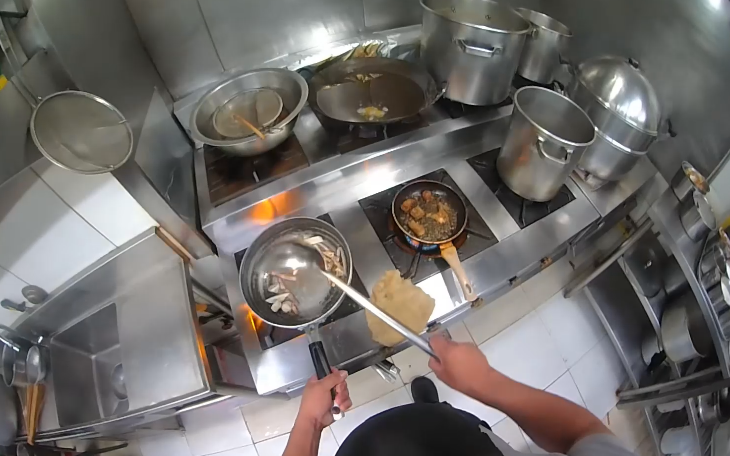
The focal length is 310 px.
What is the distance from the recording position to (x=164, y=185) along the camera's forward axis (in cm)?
61.1

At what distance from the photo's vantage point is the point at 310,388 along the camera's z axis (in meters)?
0.507

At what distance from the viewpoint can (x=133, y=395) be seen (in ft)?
1.761

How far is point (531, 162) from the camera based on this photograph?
0.792 meters

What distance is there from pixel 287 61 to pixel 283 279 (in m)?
0.749

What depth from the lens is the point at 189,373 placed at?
0.582 m

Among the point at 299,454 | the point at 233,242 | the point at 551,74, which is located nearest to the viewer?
the point at 299,454

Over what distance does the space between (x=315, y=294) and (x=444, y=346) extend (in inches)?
14.70

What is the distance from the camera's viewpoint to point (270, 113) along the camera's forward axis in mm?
837

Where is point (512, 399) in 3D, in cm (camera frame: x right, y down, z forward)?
(24.0, 26.8, 38.9)

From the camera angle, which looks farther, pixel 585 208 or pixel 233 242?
pixel 585 208

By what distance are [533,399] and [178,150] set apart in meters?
1.084

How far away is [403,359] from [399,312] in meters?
0.811

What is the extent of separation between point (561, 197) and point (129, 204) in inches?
48.95

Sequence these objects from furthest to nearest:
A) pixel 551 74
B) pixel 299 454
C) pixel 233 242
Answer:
1. pixel 551 74
2. pixel 233 242
3. pixel 299 454

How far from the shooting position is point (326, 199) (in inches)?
39.68

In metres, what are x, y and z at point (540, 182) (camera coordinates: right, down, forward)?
(0.535, -0.146, 0.813)

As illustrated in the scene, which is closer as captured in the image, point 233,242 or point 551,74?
point 233,242

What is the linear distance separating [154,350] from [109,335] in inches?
36.05

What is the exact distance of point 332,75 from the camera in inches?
38.60

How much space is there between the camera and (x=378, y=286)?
2.498 ft

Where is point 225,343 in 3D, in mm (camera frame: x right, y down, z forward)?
(-652, 535, 1247)
